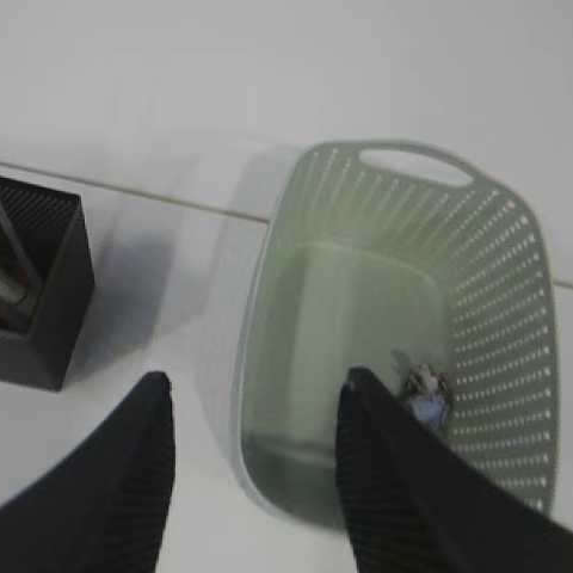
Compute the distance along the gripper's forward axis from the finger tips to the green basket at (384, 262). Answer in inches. Roughly 10.6in ahead of the tips.
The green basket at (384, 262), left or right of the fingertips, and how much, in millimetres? Around 96mm to the right.
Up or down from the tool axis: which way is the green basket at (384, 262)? The gripper should go down.
